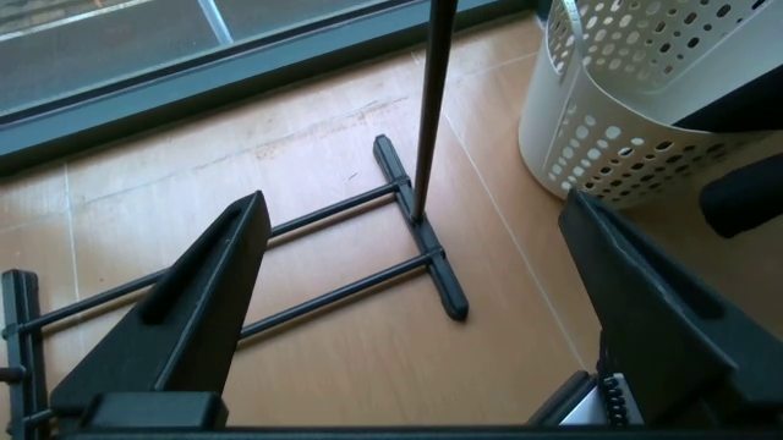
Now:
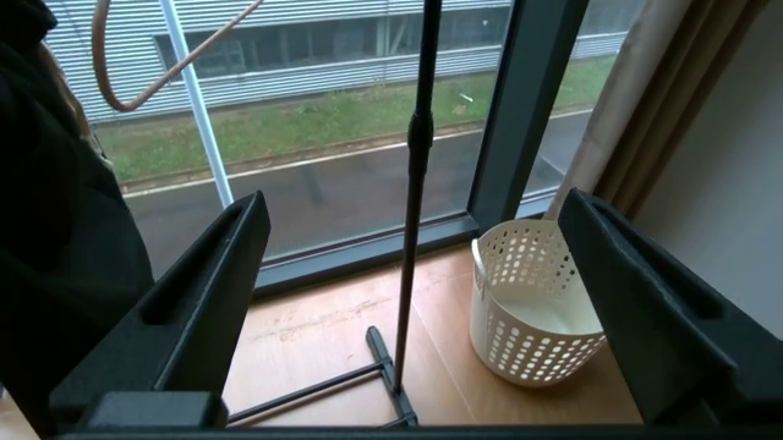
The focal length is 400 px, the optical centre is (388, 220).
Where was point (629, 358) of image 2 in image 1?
on the gripper
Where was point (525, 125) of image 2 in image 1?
out of view
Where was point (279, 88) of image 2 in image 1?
out of view
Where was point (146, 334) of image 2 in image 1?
on the gripper
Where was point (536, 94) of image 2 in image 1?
out of view
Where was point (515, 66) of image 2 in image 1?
out of view
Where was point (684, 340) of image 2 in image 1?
on the gripper
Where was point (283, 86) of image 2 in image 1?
out of view
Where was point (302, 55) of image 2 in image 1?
out of view
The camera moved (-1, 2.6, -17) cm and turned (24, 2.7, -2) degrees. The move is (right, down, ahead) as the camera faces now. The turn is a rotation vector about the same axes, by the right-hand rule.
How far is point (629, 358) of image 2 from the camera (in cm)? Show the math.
Same point in image 1: it moves with the camera, so can't triangulate
Estimated depth ≈ 13.8 cm
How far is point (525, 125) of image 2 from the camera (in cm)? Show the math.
Same point in image 1: out of view, so can't triangulate
Estimated depth ≈ 88.0 cm
